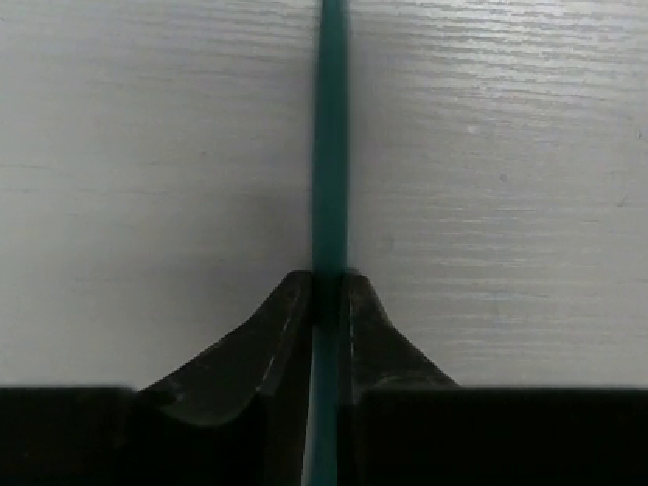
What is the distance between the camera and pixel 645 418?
1.27 inches

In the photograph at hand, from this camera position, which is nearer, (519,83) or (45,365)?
(519,83)

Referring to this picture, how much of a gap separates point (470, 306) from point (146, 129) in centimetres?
8.9

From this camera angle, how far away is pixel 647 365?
0.153 meters

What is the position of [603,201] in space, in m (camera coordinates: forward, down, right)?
(0.141, -0.010, 0.066)

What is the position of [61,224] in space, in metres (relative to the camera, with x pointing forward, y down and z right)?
(0.151, -0.005, -0.064)

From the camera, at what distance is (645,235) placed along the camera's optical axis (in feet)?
0.470

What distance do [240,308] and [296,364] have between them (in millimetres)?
41

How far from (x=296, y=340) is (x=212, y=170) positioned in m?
0.051

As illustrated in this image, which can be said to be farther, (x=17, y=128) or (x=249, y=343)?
(x=17, y=128)

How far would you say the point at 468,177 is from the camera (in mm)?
142

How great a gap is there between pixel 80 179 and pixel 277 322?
0.069 meters

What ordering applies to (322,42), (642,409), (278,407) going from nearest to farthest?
(642,409) → (278,407) → (322,42)

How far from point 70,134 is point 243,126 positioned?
0.041 meters

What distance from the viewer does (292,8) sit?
13.3 cm

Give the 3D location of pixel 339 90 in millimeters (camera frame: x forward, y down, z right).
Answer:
(137, -34, 4)

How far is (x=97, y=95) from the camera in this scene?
0.141 meters

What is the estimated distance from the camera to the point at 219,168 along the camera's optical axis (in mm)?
145

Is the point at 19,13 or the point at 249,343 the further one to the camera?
the point at 19,13

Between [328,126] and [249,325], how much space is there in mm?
54

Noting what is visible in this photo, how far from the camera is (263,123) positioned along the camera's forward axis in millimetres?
141

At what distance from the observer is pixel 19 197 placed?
0.150m

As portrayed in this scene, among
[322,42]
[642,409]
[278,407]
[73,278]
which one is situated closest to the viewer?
[642,409]
